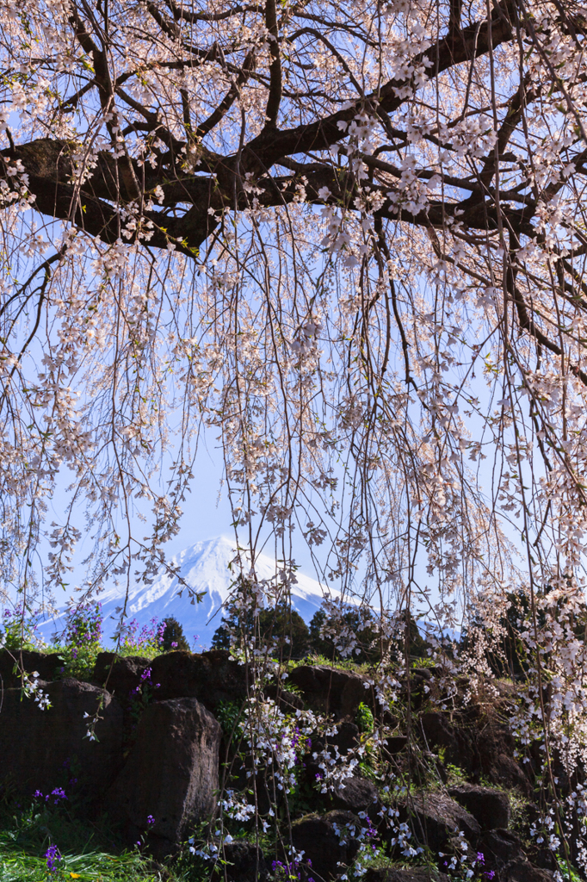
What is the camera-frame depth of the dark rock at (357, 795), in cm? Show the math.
Opposite edges: (331, 794), (378, 794)
Actual span across the view ≈ 25.6 cm
Span in the image = 378 - 331 = 47 px
Focal length ≈ 640 px
Depth = focal length * actual span / span in the image = 640 * 25.6 / 47 = 348.6 cm
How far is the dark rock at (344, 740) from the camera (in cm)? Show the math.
Opposite edges: (357, 727), (339, 751)
Actual span across the view ≈ 18.3 cm
Span in the image = sqrt((357 - 339)^2 + (751 - 727)^2) = 30 px
Depth = focal length * actual span / span in the image = 640 * 18.3 / 30 = 390.4 cm
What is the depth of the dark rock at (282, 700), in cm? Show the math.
Opposite edges: (264, 691), (303, 708)
Actual span across the view ≈ 25.6 cm
Span in the image = sqrt((303 - 264)^2 + (708 - 691)^2) = 43 px
Depth = focal length * actual span / span in the image = 640 * 25.6 / 43 = 381.0 cm
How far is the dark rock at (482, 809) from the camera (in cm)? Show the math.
Opposite edges: (449, 793), (509, 801)
Actual span across the view ≈ 35.6 cm
Span in the image = sqrt((509 - 449)^2 + (801 - 793)^2) = 61 px
Depth = focal length * actual span / span in the image = 640 * 35.6 / 61 = 373.5 cm
